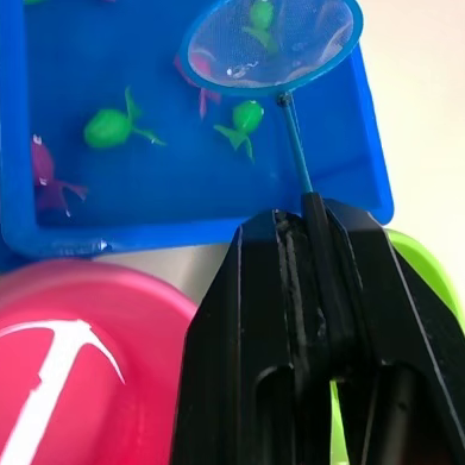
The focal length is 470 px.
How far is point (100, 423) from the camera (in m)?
0.194
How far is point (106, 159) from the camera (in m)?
0.219
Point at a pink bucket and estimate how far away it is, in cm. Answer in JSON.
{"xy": [42, 385], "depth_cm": 18.4}
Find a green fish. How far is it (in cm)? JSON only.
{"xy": [247, 114], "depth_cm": 26.5}
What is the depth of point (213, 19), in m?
0.195
